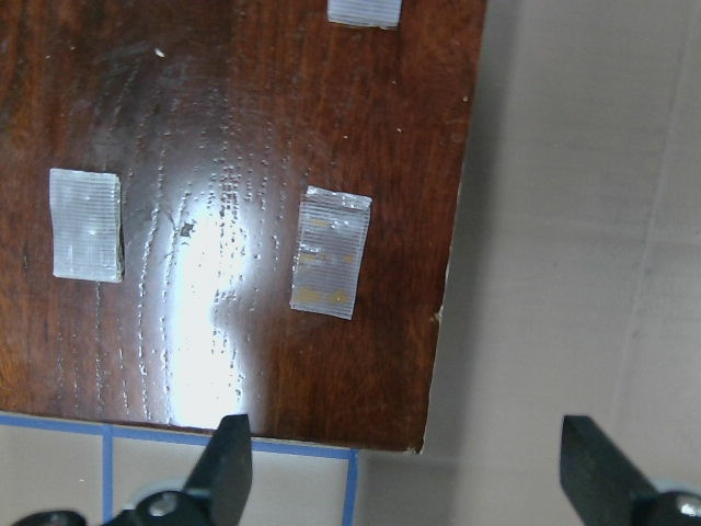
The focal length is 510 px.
point (370, 313) depth:
10 inches
measured depth of point (369, 486):
18 inches
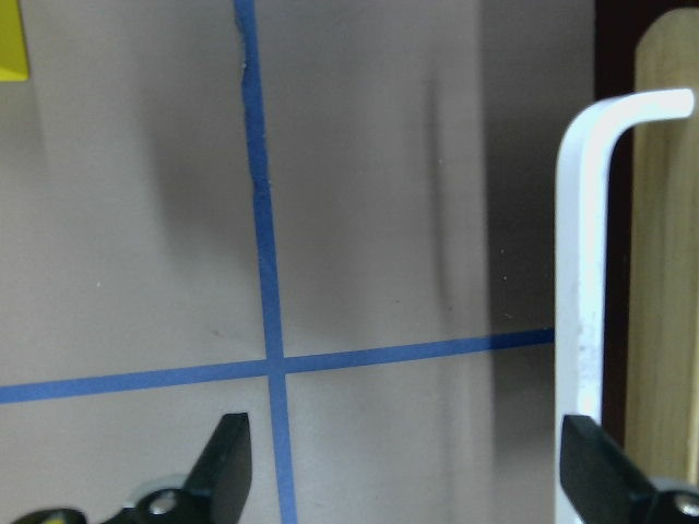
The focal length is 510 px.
point (404, 485) depth:
13 inches
measured depth of point (58, 273):
11 inches
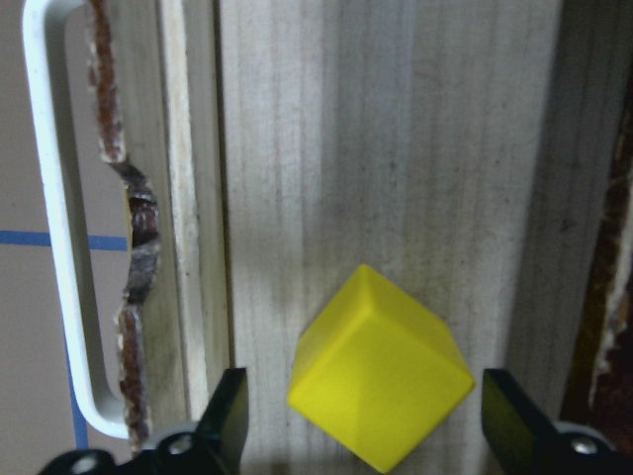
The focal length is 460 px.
point (45, 159) depth:
6 inches
measured depth of point (557, 253):
8 inches
